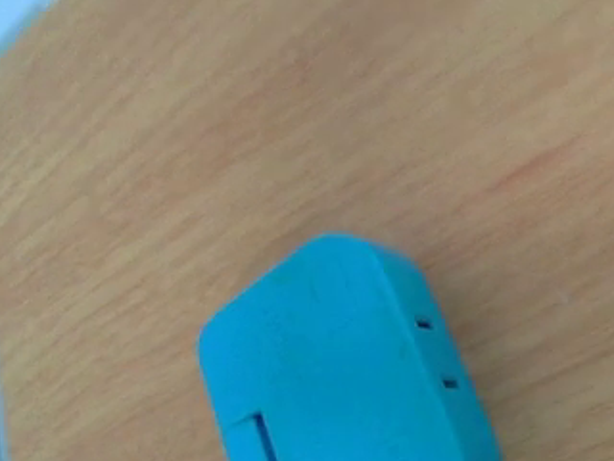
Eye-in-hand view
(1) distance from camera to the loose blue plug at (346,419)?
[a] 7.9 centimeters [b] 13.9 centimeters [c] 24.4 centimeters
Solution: b
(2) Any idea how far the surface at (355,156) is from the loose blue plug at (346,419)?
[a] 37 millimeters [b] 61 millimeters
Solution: b
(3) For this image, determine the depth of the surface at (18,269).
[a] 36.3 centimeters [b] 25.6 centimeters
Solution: b
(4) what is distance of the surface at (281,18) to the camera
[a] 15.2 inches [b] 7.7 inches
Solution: b
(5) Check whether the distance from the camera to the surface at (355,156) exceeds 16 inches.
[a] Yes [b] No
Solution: b
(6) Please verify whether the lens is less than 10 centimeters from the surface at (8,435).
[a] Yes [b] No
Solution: b
